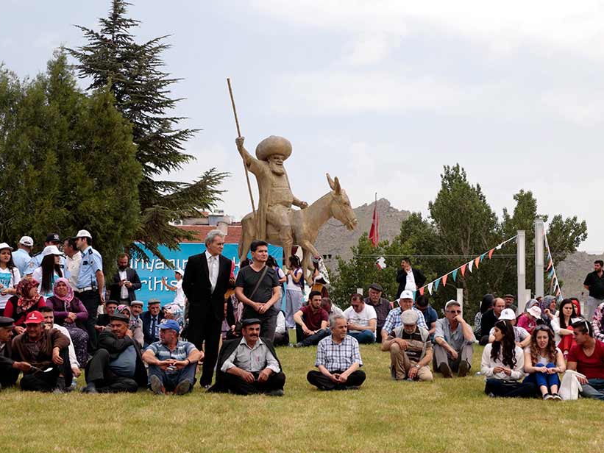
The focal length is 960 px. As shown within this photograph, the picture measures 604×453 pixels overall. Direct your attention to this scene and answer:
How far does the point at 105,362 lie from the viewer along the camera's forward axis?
11.0m

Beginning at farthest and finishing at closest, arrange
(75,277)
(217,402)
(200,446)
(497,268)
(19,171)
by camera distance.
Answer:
(497,268) → (19,171) → (75,277) → (217,402) → (200,446)

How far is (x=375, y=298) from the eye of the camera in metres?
18.0

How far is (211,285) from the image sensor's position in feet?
36.2

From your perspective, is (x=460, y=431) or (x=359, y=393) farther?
(x=359, y=393)

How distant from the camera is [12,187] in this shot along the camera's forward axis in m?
21.8

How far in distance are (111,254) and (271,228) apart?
5.01 metres

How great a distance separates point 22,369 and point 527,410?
221 inches

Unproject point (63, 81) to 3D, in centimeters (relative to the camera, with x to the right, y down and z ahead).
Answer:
(-610, -372, 2449)

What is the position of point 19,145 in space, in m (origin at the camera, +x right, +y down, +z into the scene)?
(-6.56, -1.89, 22.20)

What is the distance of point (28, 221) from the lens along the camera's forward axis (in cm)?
2134

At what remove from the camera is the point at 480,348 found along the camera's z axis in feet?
56.4

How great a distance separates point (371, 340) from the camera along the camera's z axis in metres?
17.5

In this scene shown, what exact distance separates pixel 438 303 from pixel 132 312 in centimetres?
3587

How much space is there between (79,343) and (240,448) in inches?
200

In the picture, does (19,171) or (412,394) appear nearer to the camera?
(412,394)

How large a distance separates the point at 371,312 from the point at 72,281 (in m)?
5.92

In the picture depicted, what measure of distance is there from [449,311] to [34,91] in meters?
13.6

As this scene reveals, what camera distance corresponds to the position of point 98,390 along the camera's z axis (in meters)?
10.9

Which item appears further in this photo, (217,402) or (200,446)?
(217,402)

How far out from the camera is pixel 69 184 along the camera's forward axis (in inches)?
928

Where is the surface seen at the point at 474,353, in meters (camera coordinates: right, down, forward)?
(2.92, 2.15, 16.26)

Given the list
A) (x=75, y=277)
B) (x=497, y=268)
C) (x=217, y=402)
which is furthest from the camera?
(x=497, y=268)
